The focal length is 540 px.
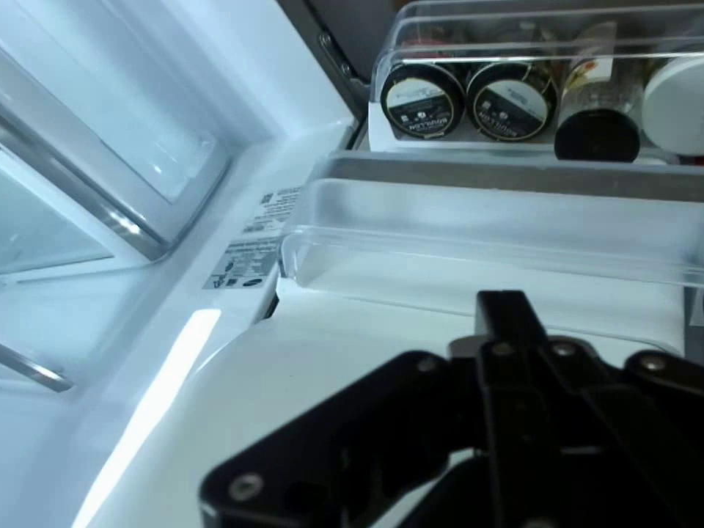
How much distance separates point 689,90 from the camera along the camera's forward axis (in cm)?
35.5

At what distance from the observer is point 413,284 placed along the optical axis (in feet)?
1.116

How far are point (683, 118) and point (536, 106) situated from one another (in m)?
0.104

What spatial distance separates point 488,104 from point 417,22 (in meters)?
0.116

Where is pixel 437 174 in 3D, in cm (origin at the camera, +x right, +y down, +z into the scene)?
(5.2, -5.4, 32.1)

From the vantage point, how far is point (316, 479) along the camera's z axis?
0.089 metres

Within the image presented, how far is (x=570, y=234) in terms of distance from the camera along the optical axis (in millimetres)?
297

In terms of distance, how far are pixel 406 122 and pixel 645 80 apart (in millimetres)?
185

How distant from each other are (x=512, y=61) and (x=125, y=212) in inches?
20.35

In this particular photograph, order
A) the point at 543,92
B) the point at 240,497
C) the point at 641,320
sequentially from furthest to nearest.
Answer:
the point at 543,92, the point at 641,320, the point at 240,497

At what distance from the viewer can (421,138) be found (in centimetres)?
46.2

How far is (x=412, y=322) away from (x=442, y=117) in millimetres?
195

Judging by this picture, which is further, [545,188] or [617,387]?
[545,188]

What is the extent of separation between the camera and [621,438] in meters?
0.086

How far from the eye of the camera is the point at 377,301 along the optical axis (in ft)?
1.137

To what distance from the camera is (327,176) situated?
0.357m

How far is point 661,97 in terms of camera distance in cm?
36.6

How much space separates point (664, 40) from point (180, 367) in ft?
1.686

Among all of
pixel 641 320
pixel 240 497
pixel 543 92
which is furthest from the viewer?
pixel 543 92

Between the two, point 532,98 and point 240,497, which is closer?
point 240,497

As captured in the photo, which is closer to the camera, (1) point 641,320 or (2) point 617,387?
(2) point 617,387

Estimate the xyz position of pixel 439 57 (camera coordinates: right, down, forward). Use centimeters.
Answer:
(7.1, -16.7, 43.1)

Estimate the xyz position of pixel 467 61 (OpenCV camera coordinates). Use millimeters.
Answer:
(92, -161, 420)
